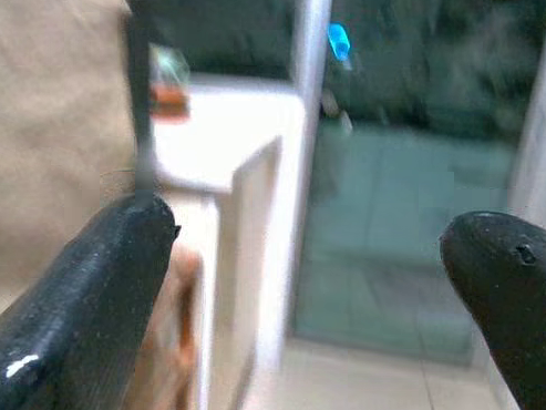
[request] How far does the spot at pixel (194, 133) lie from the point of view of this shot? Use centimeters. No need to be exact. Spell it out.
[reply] Eighty-four centimetres
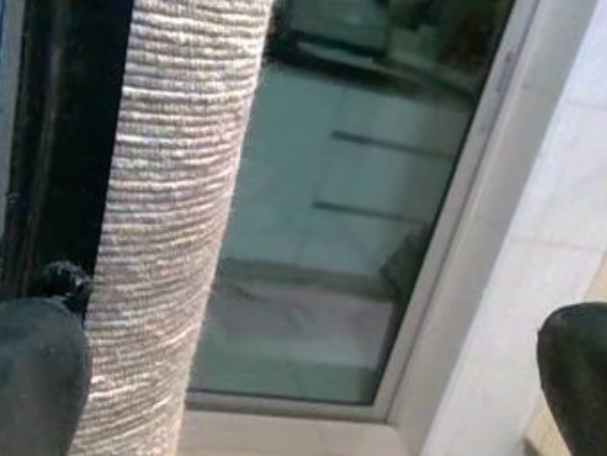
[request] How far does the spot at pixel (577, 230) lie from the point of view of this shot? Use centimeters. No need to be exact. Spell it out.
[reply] One hundred twenty centimetres
